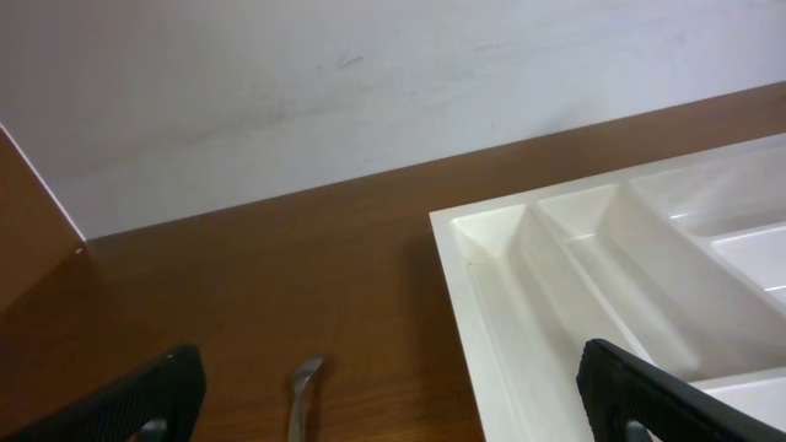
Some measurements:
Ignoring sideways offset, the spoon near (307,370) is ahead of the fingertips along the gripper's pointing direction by 16.1 cm.
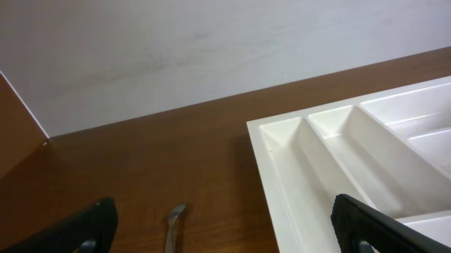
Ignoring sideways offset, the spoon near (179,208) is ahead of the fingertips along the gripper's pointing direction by 16.7 cm.
